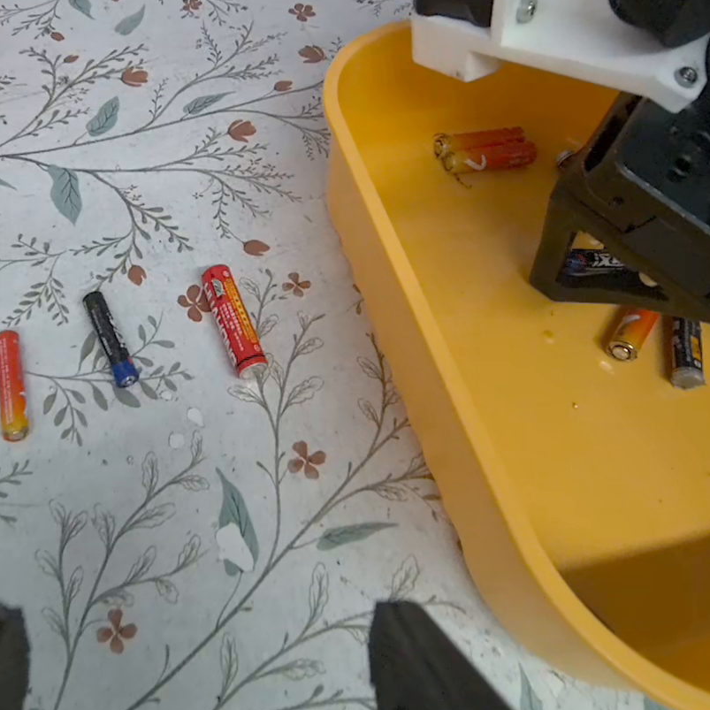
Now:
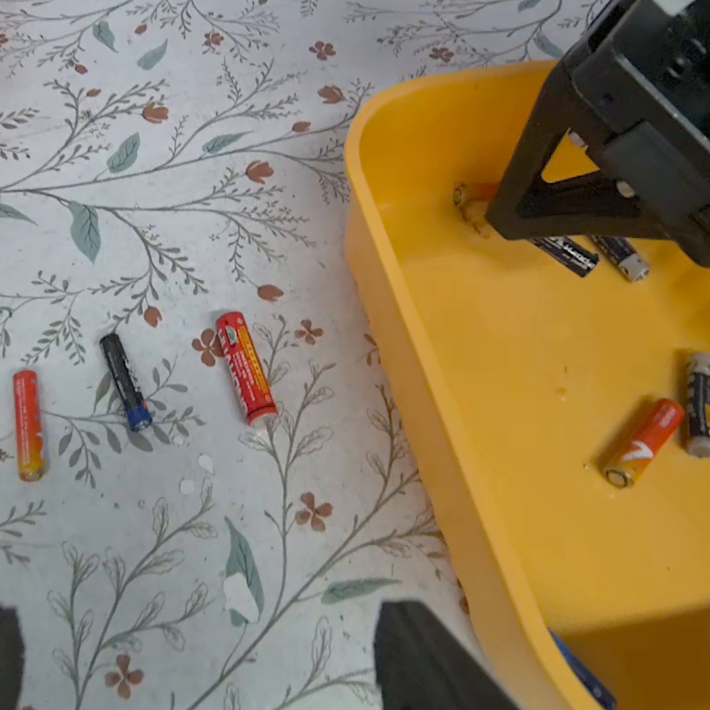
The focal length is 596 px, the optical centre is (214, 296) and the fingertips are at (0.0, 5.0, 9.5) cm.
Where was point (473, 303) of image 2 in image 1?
[462, 250]
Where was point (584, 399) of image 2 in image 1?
[570, 340]
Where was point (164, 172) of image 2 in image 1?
[145, 134]
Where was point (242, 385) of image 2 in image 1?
[230, 336]
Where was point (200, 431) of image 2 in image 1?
[188, 386]
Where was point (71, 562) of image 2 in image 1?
[59, 520]
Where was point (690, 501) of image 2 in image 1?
[678, 433]
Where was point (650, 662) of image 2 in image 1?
[652, 591]
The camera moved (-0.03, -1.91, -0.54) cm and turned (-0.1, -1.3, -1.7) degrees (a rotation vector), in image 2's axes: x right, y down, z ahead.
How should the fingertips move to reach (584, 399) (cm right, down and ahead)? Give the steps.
Same point in image 1: (570, 340)
Lens distortion: small, but non-square pixels can throw off triangulation
Estimated depth: about 24.9 cm
Right of the camera: about 15.6 cm
Down from the camera: about 4.0 cm
From the fingertips = (right, down, depth) - fingertips = (15.6, 4.0, 24.9) - (0.0, 5.0, 9.5) = (15.6, -1.0, 15.4) cm
Between the fingers? no
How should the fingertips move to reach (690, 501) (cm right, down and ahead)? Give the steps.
Same point in image 1: (678, 433)
Lens distortion: small, but non-square pixels can throw off triangulation
Estimated depth: about 22.8 cm
Right of the camera: about 18.3 cm
Down from the camera: about 7.4 cm
From the fingertips = (right, down, depth) - fingertips = (18.3, 7.4, 22.8) - (0.0, 5.0, 9.5) = (18.3, 2.4, 13.3) cm
Between the fingers? no
